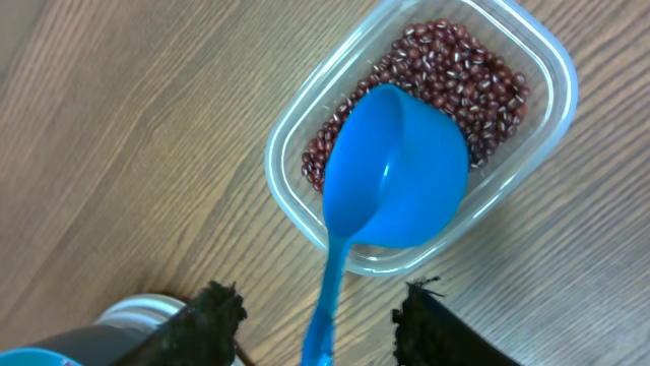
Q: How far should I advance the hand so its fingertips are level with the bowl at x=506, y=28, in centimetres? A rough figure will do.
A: 11 centimetres
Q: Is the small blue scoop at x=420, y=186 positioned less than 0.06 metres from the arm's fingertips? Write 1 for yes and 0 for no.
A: 0
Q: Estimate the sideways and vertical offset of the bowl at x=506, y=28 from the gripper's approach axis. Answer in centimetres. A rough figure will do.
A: right 9 centimetres, up 7 centimetres
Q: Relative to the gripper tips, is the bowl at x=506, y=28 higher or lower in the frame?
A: higher
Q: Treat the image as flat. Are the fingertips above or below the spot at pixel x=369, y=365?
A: above
